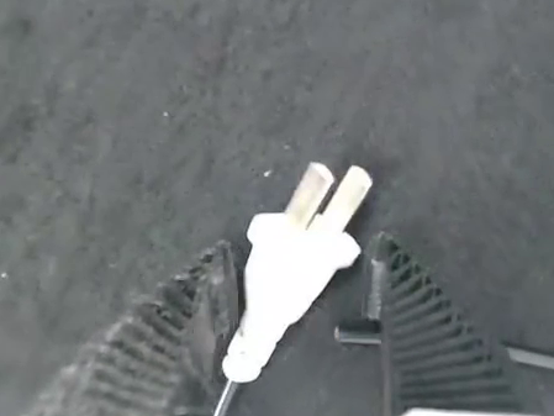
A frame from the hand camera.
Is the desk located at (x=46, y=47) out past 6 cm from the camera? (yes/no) yes
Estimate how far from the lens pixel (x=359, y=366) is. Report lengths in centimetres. Its depth is about 13.0 cm.
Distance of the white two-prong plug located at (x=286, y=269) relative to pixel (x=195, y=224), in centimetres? They're about 2.3 cm apart.
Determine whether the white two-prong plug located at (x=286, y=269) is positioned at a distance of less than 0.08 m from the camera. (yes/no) no
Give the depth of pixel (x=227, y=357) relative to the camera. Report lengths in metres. Estimated at 0.123 m.
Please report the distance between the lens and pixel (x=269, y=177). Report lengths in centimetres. That's 12.0 cm.
